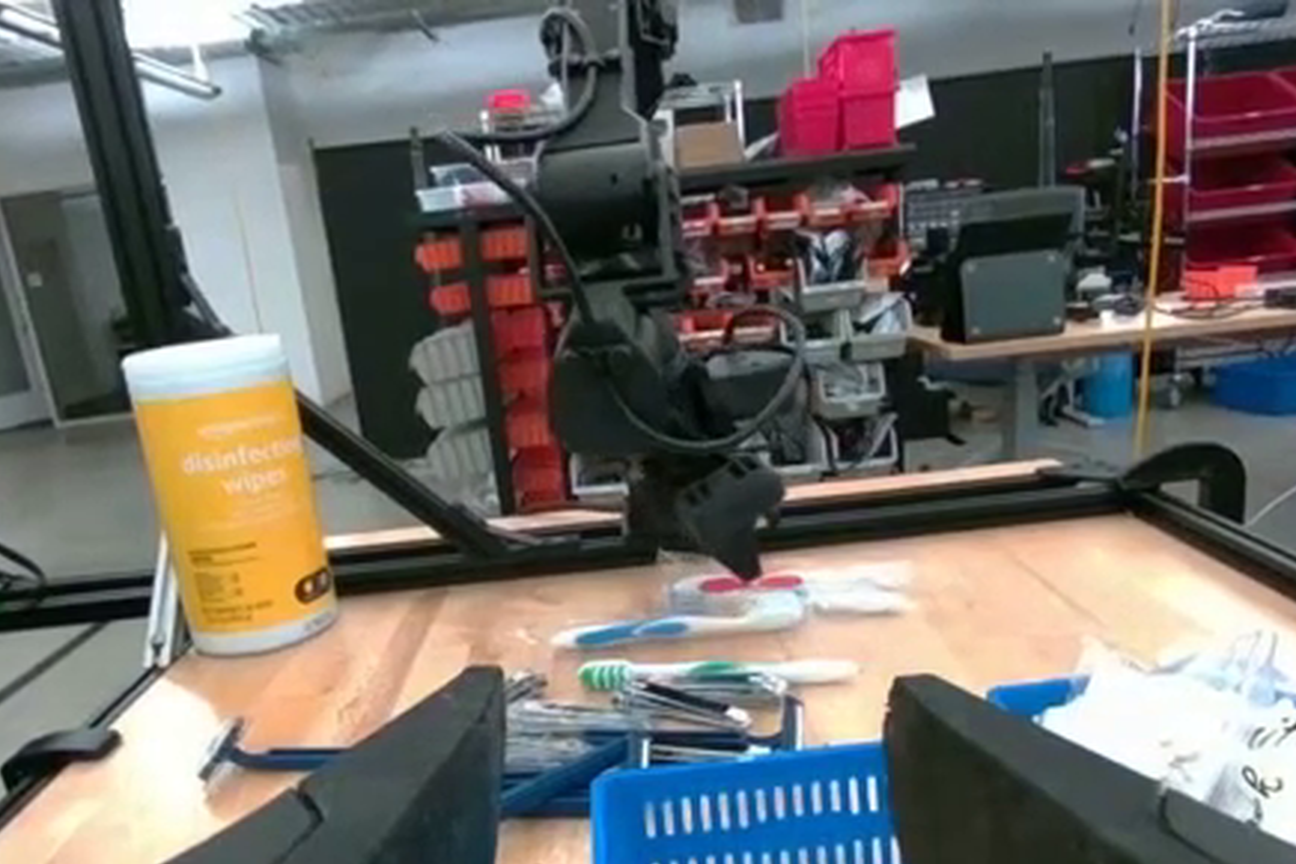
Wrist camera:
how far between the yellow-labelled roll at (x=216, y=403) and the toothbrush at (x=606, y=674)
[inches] 12.3 in.
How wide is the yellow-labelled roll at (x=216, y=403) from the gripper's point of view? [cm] 10.2 cm.
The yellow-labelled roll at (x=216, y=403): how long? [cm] 21.1 cm.
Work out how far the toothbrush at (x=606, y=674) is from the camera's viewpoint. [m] 0.558 m.
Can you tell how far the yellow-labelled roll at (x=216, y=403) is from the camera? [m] 0.627 m.
